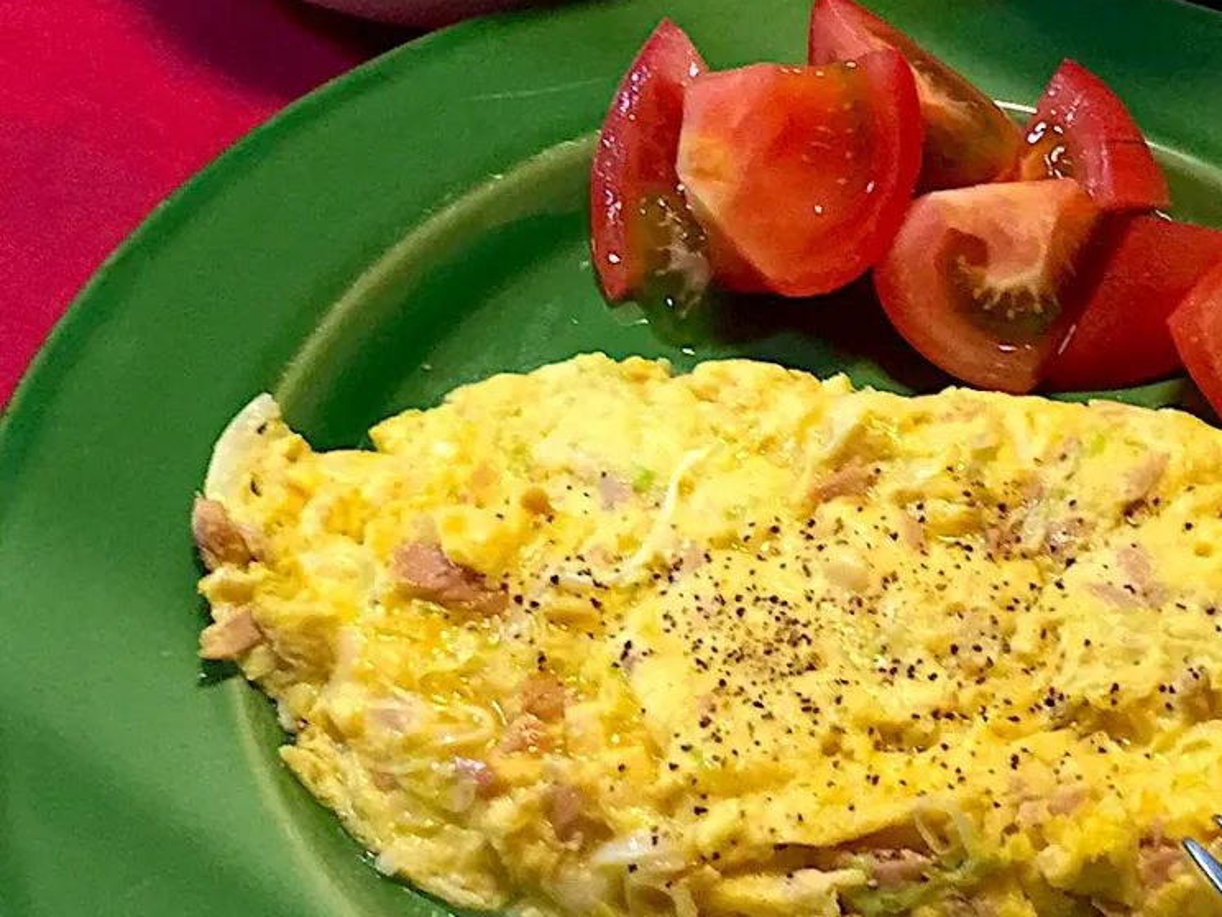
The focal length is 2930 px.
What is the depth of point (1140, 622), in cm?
46.1
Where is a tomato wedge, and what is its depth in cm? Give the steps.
Position in the image: (646, 178)
Endpoints: (638, 294), (666, 18)
Size in the image = sqrt((666 - 638)^2 + (294 - 18)^2) = 277 px
Physical size ≈ 4.9 cm
Depth = focal length * physical size / size in the image = 2930 * 4.9 / 277 = 51.8 cm
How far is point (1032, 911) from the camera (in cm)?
43.6
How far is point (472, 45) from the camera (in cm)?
53.5
